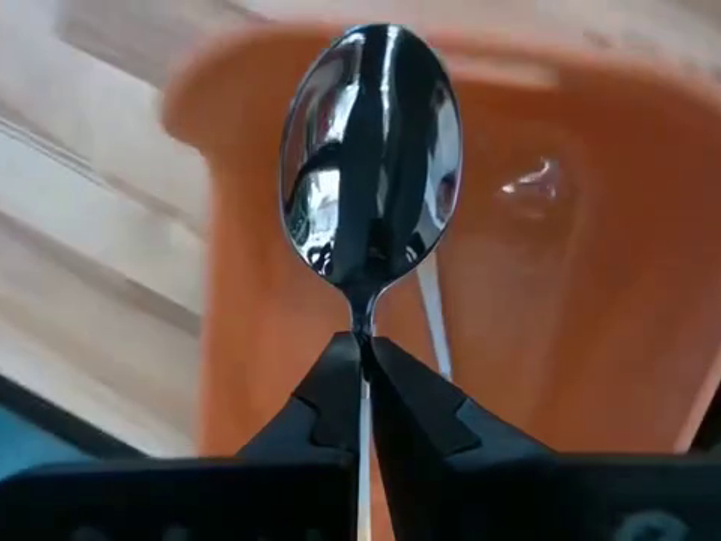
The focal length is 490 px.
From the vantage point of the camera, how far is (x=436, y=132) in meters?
0.10

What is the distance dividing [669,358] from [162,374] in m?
0.21

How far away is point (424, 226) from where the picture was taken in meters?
0.10

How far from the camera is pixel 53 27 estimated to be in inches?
7.60

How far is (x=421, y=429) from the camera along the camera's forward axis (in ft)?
0.22

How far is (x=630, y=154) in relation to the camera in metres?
0.17

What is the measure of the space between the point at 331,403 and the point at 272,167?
0.407ft

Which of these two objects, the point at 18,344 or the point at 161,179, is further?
the point at 18,344

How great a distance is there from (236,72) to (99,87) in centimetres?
11.5

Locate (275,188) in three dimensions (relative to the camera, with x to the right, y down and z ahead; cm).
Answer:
(-3.3, -3.2, 18.7)

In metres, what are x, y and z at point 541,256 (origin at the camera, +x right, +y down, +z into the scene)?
(0.068, -0.005, 0.190)

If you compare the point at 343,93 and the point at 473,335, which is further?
the point at 473,335

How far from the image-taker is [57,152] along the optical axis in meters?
0.21

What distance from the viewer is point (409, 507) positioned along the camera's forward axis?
7.4 cm

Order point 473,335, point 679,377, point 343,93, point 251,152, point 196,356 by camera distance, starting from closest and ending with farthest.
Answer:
point 343,93, point 679,377, point 251,152, point 473,335, point 196,356

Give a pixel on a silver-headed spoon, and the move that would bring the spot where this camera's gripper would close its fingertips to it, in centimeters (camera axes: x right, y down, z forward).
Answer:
[371,151], offset (-0.1, -4.2, -1.5)

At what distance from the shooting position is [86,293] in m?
0.23

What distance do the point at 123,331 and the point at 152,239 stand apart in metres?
0.05
